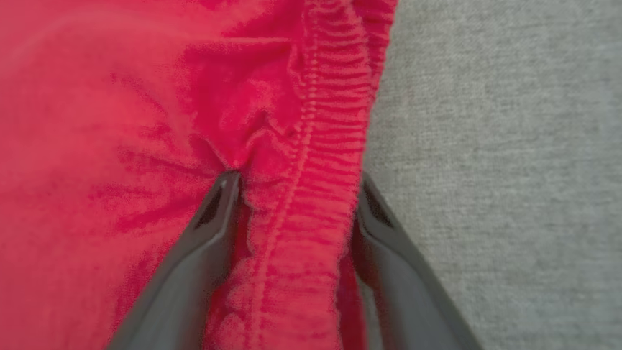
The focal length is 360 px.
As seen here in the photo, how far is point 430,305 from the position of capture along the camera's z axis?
0.069 meters

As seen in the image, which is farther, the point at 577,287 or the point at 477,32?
the point at 477,32

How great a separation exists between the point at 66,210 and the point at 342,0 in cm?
10.1

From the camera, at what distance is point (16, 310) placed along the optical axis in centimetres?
9.8

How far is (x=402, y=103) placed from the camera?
104 millimetres

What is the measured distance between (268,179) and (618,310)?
0.084 m

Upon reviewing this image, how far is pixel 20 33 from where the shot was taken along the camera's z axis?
12.3 centimetres

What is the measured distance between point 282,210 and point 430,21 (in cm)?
7.6

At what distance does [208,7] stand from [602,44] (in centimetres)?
11.5

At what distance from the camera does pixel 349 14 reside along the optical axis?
82mm

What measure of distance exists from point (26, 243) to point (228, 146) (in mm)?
71

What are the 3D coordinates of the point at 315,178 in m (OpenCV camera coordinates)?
(0.001, 0.001, 0.086)

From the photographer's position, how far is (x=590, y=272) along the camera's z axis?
8.6 cm

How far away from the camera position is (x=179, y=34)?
0.103 meters

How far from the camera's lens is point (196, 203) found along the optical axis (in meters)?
0.102

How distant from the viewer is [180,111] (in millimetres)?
102

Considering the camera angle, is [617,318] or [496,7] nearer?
[617,318]

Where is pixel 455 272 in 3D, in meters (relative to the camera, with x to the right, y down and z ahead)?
(0.034, 0.023, 0.090)

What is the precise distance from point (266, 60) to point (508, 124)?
0.068 m

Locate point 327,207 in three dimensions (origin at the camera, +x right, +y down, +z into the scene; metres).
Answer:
(0.004, 0.007, 0.084)
